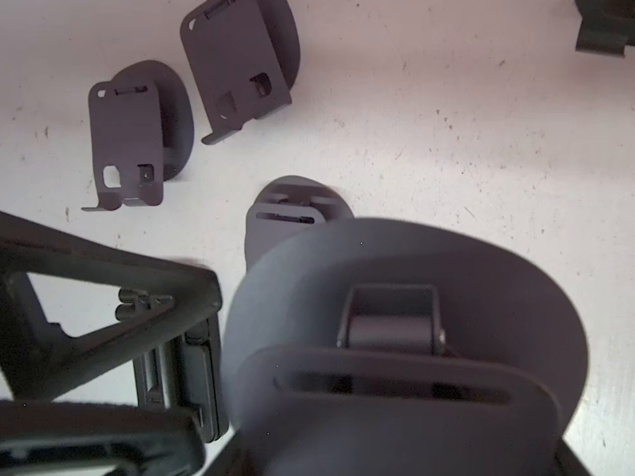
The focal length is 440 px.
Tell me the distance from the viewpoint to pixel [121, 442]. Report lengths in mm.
~124 millimetres.
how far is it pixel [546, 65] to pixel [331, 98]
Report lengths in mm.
~132 millimetres.
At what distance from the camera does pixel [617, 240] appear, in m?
~0.209 metres.
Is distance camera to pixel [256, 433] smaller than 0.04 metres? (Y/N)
N.
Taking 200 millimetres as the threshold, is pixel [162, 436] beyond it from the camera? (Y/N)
N.
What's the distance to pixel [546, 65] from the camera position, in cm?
~21.4 centimetres.
